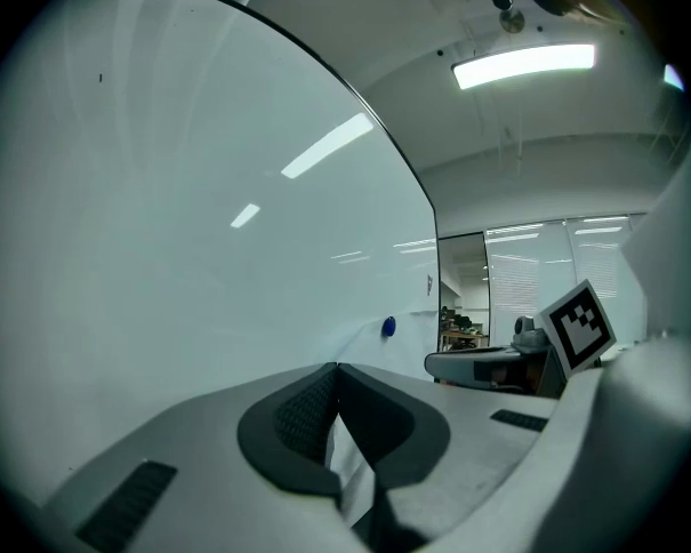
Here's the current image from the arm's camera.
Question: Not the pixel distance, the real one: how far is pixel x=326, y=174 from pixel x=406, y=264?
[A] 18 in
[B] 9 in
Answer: [B]

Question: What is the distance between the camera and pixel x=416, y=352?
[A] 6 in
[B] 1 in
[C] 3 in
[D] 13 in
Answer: [D]

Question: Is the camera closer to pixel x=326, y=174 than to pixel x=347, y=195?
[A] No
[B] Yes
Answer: [B]

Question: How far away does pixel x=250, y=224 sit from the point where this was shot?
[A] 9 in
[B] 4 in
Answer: [B]

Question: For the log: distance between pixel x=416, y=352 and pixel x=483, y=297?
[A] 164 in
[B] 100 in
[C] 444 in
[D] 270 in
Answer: [B]

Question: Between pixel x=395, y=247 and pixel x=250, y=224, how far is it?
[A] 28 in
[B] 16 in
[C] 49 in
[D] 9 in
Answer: [D]

